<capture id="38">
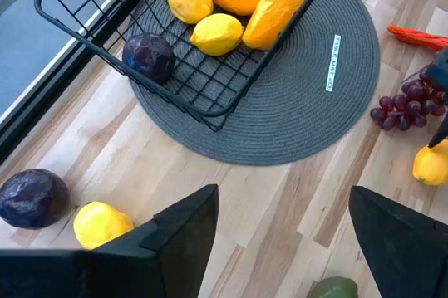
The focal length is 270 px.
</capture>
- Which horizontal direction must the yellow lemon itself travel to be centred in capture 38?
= right
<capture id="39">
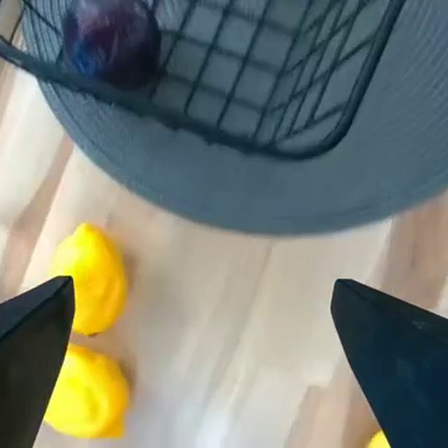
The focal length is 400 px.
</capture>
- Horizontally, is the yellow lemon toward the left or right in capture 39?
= left
